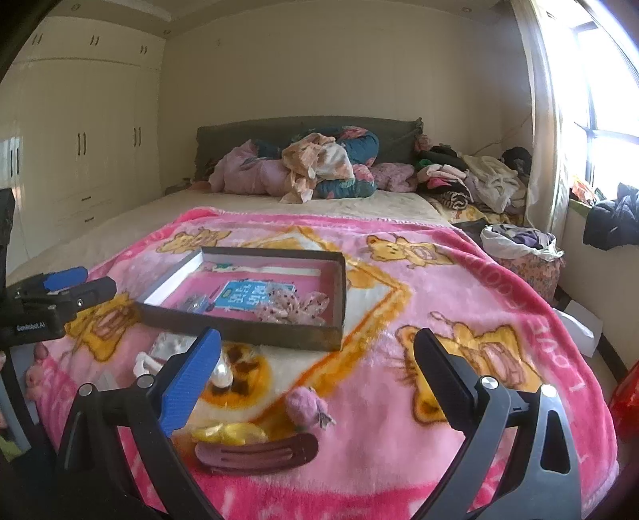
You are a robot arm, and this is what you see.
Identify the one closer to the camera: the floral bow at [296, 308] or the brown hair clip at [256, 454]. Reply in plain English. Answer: I'd say the brown hair clip.
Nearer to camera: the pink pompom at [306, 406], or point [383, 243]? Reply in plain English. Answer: The pink pompom at [306, 406] is nearer.
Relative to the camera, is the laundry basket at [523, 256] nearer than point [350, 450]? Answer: No
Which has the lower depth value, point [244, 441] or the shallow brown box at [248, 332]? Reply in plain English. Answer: Point [244, 441] is nearer the lens.
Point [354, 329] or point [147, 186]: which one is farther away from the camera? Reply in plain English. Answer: That would be point [147, 186].
